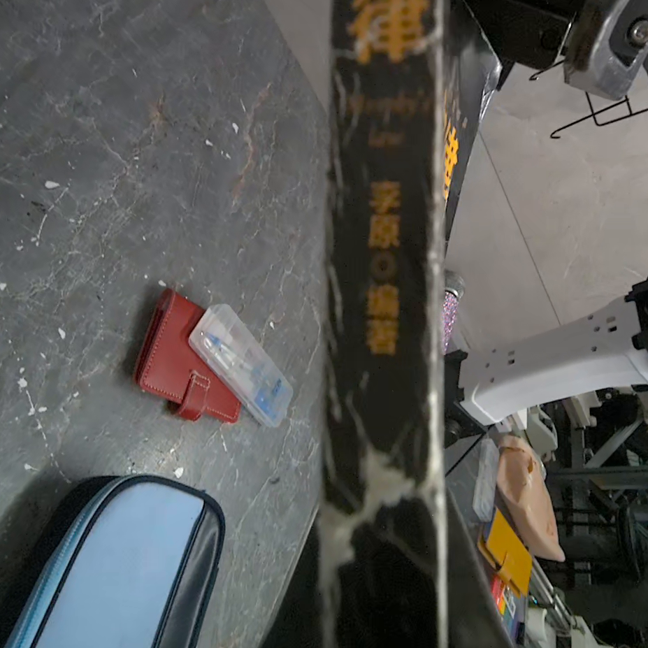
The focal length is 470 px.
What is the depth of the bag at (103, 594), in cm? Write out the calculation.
Actual size ≈ 10.4 cm
Edge pixels: (40, 576), (201, 622)
Apparent size = √((201 − 40)² + (622 − 576)²) = 167 px
Distance from the camera = focal length × actual size / apparent size = 470 × 10.4 / 167 = 29.3 cm
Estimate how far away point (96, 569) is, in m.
0.271
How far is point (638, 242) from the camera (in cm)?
72.0
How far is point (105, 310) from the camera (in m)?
0.351
